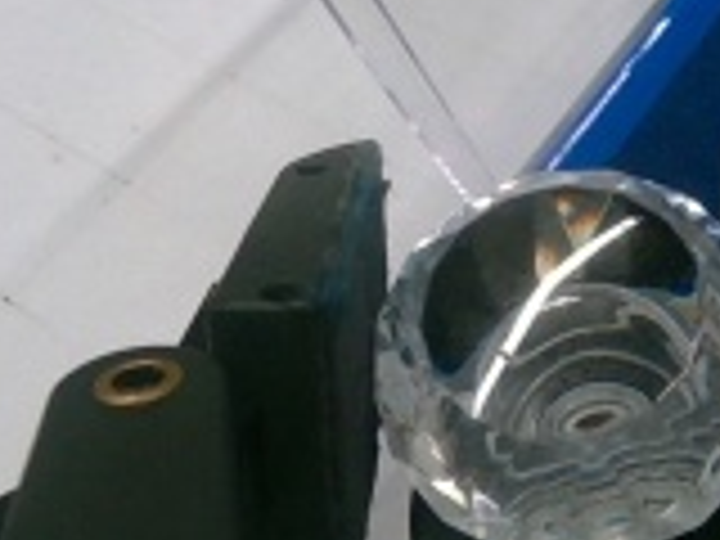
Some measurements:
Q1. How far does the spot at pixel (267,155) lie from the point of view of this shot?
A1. It's roughly 0.189 m from the lens.

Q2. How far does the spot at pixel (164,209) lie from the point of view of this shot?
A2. It's roughly 0.188 m from the lens.

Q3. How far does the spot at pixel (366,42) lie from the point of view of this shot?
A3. It's roughly 0.198 m from the lens.

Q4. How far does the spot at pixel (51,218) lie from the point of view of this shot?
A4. It's roughly 0.193 m from the lens.

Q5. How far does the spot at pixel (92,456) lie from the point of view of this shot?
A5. It's roughly 0.073 m from the lens.

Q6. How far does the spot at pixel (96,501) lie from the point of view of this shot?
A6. It's roughly 0.068 m from the lens.

